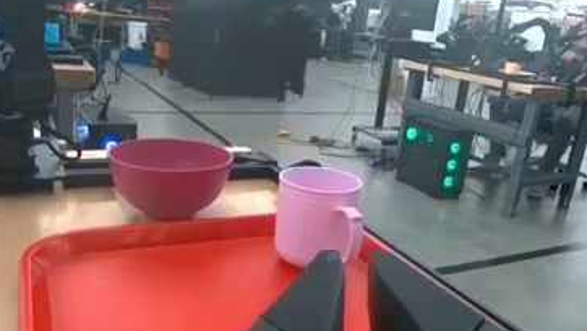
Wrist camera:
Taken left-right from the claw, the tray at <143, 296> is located 15.4 cm to the left.
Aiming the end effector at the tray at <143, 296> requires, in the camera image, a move down.
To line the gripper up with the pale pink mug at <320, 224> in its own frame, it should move 0.7 cm to the right and 16.4 cm down.
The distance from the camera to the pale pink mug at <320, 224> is 52.9 cm.
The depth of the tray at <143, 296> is 46.8 cm.
